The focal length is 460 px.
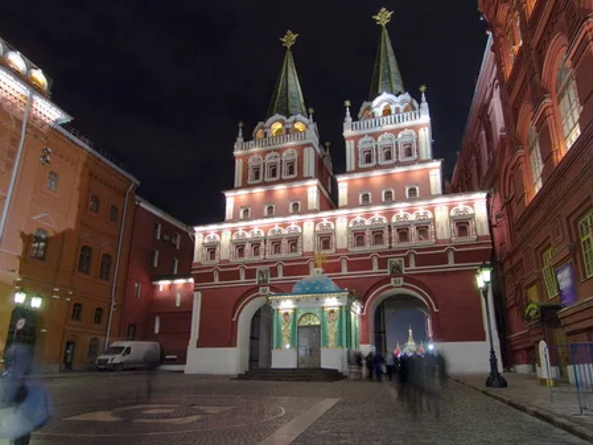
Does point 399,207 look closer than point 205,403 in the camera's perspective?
No

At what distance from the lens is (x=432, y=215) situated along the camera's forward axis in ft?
91.6

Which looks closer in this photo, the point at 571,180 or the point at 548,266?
the point at 571,180

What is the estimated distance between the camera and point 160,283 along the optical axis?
1393 inches

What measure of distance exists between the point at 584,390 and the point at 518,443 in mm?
3095

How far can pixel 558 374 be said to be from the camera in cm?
1483

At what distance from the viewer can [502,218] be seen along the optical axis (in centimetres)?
2420

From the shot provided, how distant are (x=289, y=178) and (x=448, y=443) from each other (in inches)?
1124

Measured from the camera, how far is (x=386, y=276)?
27857 mm

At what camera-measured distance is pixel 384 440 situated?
5927 millimetres

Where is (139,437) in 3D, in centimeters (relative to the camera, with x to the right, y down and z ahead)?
(-213, 293, 630)

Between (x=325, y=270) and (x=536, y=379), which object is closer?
(x=536, y=379)

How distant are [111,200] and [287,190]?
39.9ft

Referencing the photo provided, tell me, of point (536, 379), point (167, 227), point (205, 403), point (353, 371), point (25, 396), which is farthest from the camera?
point (167, 227)

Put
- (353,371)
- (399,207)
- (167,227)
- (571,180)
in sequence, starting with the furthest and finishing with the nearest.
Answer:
(167,227)
(399,207)
(353,371)
(571,180)

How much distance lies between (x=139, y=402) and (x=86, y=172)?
905 inches

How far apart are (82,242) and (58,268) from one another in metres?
2.49

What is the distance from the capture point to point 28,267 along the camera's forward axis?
25.2 m

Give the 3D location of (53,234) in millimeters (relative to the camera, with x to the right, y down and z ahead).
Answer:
(-14175, 690, 27348)

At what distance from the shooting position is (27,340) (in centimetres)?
2538

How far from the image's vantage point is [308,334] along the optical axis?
25.4 metres

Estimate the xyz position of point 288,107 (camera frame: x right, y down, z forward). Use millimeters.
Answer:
(-614, -9403, 37291)

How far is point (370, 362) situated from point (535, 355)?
287 inches
